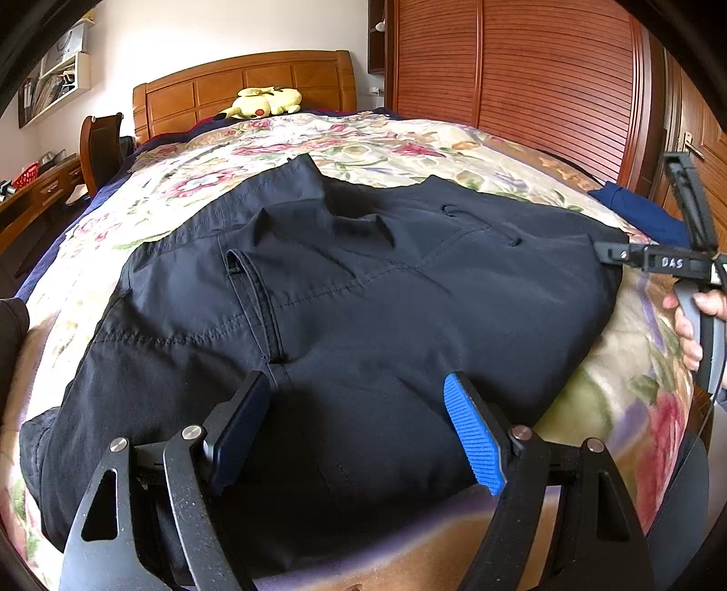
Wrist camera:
Q1. I'd like to know the distance between the spot at pixel (234, 154) and the spot at pixel (121, 296).
A: 114.6 cm
B: 183.9 cm
C: 44.4 cm
D: 71.4 cm
A1. D

Q2. I'd like to know the distance between the spot at pixel (509, 362) and the spot at pixel (307, 108).
A: 373.4 cm
B: 181.4 cm
A2. B

Q3. I'd like to know the distance between the spot at pixel (465, 402) and the spot at pixel (235, 182).
A: 101.5 cm
B: 196.4 cm
C: 52.4 cm
A3. C

Q4. Distance of the spot at pixel (121, 296) from the lens?
A: 10.4 cm
B: 17.8 cm
C: 30.4 cm
D: 6.1 cm
A4. B

